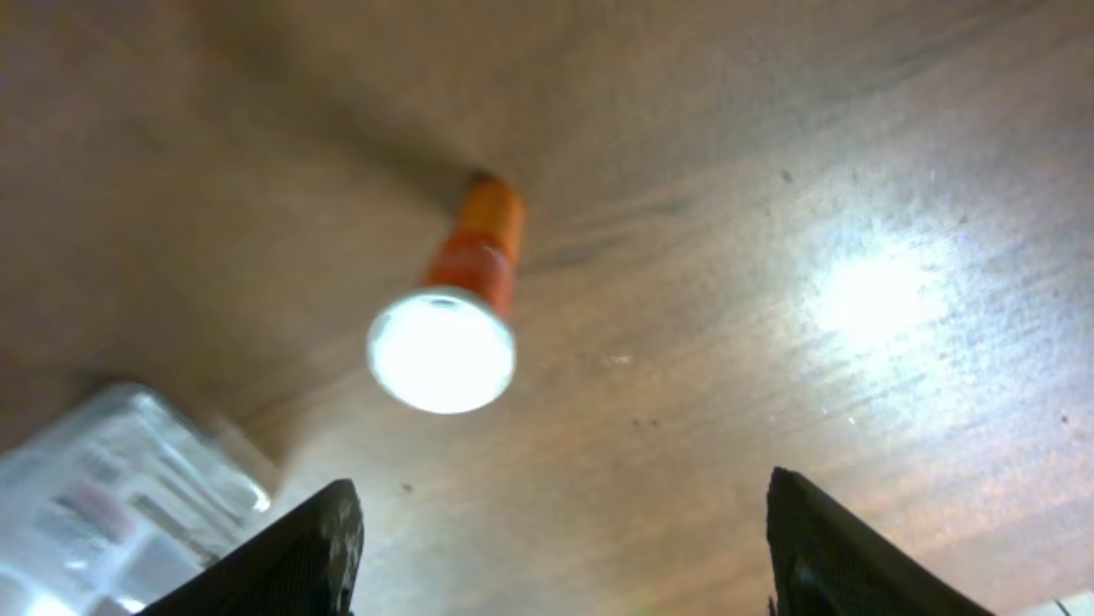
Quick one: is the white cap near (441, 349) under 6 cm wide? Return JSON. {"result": true}
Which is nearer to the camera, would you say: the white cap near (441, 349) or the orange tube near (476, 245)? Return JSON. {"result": "white cap"}
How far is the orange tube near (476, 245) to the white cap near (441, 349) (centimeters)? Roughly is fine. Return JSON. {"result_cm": 6}
